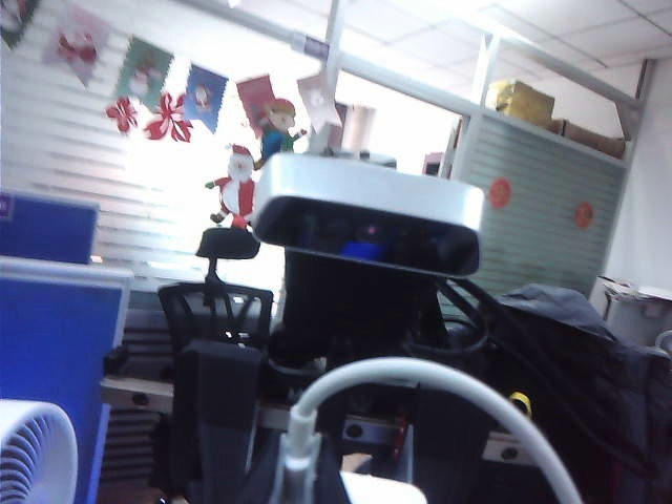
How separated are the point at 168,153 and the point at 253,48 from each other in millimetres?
548

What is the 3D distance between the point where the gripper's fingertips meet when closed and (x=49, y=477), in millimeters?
504

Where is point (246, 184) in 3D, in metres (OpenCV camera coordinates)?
(-0.409, -0.286, 1.972)

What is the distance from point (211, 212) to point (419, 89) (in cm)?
114.2

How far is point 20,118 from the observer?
1.603 m

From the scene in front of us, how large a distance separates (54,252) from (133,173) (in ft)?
1.287

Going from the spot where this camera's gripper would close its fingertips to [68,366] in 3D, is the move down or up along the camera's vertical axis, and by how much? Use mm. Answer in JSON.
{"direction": "down", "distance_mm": 112}

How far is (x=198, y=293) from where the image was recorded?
6.235 feet

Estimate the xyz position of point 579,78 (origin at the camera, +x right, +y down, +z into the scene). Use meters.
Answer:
(1.357, -1.016, 2.781)

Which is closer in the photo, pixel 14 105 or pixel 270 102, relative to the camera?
pixel 14 105

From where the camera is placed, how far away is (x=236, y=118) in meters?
1.923

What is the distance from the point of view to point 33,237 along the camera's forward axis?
62.17 inches

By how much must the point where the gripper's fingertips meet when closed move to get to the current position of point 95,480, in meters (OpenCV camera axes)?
(-0.343, 0.282, 0.578)

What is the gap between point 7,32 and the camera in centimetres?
155.3

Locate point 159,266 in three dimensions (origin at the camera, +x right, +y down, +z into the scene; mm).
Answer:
(-722, 50, 1856)

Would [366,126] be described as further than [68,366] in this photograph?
Yes

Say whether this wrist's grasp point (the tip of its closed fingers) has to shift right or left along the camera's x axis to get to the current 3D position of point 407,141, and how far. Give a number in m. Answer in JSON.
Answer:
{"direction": "right", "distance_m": 0.335}

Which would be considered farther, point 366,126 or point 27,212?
point 366,126

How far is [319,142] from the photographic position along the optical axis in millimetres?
2096

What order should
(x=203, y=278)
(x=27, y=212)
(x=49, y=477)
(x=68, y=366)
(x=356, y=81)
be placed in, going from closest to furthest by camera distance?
1. (x=49, y=477)
2. (x=68, y=366)
3. (x=27, y=212)
4. (x=203, y=278)
5. (x=356, y=81)

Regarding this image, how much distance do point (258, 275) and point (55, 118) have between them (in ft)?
3.091

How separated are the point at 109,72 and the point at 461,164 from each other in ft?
5.061

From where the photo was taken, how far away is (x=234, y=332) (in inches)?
74.49

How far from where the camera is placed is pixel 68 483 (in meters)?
0.497

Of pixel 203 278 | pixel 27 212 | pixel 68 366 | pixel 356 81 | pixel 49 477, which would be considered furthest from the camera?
pixel 356 81

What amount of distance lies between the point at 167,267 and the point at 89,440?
1.282m

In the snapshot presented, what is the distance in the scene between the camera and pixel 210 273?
75.50 inches
